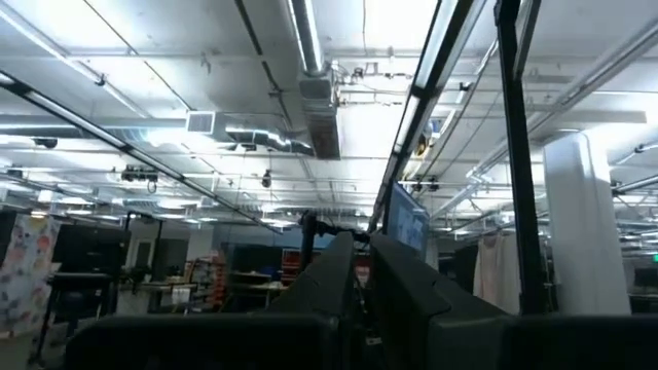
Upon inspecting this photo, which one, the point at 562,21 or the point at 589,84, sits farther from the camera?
the point at 589,84

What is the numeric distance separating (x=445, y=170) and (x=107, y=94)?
3.629 m

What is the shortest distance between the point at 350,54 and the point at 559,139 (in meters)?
2.424

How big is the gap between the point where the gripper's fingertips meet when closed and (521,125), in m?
0.805

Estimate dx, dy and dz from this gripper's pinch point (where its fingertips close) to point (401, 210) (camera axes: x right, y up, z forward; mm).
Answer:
(232, -58, 1054)

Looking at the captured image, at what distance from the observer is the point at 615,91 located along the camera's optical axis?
266.0cm

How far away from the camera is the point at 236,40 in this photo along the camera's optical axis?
236.3cm

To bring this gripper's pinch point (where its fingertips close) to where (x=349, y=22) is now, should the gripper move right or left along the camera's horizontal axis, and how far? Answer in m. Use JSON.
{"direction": "right", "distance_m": 0.100}

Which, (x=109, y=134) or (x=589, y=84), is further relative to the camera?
(x=109, y=134)

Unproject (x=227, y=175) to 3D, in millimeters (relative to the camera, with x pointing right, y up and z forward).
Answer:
(-1455, 180, 4648)

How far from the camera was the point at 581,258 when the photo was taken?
317.1 centimetres

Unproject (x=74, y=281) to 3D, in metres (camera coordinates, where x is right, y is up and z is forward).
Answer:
(-2.713, -0.980, 3.471)

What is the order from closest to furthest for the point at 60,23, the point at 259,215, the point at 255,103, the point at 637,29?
the point at 637,29 < the point at 60,23 < the point at 255,103 < the point at 259,215

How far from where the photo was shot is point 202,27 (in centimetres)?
226.5

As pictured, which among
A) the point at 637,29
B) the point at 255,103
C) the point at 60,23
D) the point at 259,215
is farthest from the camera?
the point at 259,215

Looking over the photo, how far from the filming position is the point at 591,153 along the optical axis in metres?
3.196

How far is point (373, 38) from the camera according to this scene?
7.435 ft

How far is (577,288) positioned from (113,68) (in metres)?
4.601

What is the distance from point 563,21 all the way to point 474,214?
295.1 centimetres

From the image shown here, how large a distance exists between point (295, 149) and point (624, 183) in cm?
399.2

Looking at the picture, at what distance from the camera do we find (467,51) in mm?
2333

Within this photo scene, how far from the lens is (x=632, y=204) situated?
164.27 inches

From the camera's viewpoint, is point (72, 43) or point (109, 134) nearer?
point (72, 43)

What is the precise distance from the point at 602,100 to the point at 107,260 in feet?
16.954

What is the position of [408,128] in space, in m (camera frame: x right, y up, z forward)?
(0.545, 0.420, 2.369)

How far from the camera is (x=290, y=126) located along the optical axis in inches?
133.04

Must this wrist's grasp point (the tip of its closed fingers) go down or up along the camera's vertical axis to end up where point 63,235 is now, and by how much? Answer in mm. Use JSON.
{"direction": "down", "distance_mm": 487}
